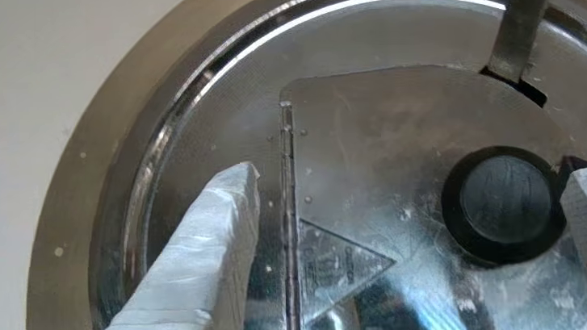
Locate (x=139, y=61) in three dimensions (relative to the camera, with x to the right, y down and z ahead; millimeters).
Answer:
(-67, -45, 247)

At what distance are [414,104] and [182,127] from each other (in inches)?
3.88

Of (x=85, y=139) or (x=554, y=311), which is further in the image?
(x=85, y=139)

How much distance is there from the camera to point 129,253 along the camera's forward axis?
0.212m

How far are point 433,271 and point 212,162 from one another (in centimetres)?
10.0

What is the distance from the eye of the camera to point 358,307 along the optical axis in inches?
7.23

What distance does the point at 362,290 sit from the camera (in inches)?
7.30

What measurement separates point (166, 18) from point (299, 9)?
2.46 inches

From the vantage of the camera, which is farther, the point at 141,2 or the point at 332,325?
the point at 141,2

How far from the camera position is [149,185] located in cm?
22.3

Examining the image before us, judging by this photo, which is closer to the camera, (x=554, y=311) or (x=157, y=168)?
(x=554, y=311)

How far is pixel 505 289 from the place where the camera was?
173 millimetres

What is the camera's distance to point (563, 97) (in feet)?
0.641

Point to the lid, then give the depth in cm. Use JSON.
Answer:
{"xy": [376, 140], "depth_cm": 20.7}

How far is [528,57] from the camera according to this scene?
0.196m

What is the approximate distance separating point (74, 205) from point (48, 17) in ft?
0.332

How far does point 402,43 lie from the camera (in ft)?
0.726

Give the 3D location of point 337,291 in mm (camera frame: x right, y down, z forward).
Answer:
(16, 46, 187)
